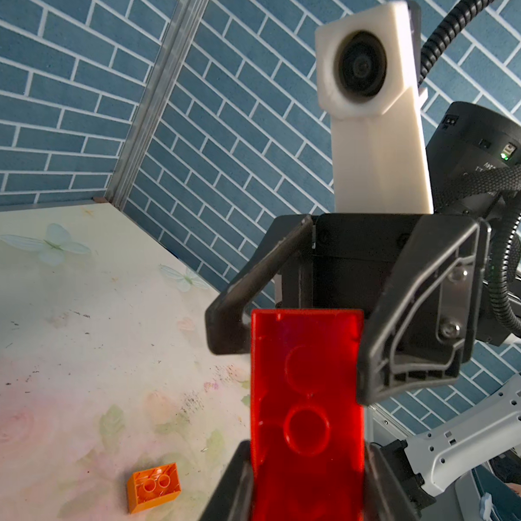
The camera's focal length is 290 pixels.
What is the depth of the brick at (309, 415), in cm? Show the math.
True size ≈ 3.0 cm
Endpoints: (250, 415), (363, 415)
Apparent size = 363 − 250 = 113 px
Depth = focal length × true size ÷ apparent size = 290 × 3.0 ÷ 113 = 7.7 cm
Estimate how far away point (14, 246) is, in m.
0.445
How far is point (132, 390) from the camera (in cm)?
40.2
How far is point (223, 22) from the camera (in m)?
0.570
